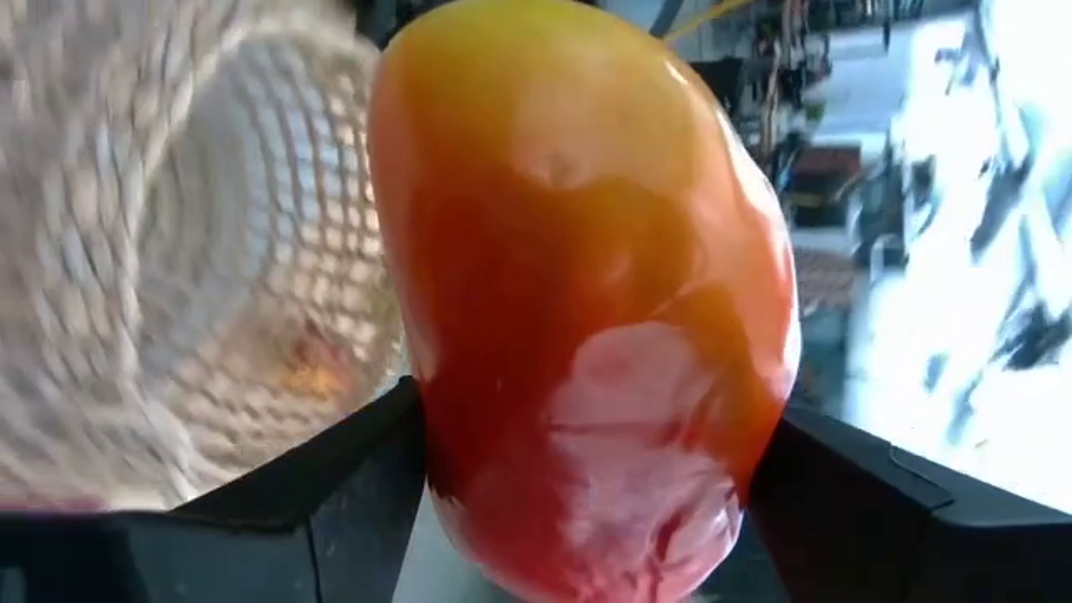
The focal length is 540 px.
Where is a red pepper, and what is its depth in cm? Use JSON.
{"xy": [587, 237], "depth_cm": 6.9}
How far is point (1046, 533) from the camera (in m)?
0.046
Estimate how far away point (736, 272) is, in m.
0.073
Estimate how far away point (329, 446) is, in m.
0.074
